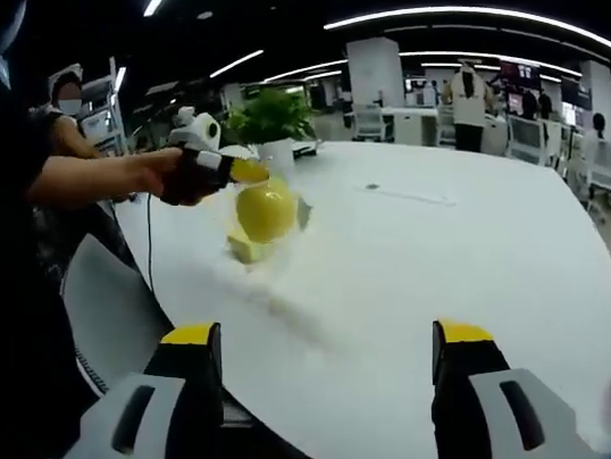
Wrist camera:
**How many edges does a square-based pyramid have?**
Eight edges

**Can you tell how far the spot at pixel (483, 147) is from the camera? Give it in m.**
2.073 m

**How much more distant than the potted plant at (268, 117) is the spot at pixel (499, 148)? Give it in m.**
1.187 m

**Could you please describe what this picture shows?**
A person holds a handheld device with yellow tips near a shiny yellow object over a white table in an office, with gripper jaws visible in the foreground.

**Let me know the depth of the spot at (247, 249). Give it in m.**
0.435 m

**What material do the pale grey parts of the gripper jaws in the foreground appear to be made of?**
They appear to be made of rigid plastic.

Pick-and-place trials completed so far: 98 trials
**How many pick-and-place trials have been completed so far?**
98 trials

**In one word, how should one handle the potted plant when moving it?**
Gently

